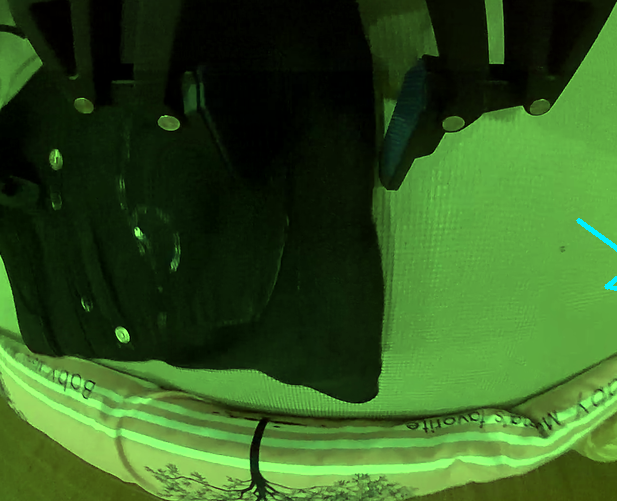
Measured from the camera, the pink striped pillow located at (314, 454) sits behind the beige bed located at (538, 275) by 2.1 inches.
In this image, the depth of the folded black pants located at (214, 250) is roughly 5.2 inches.
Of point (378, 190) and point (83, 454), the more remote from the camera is point (83, 454).
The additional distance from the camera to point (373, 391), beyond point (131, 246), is 1.0 inches.
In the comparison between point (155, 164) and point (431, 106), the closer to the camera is point (431, 106).
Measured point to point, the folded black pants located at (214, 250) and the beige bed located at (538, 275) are 7.2 inches apart.
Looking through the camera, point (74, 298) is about 5.8 inches away.
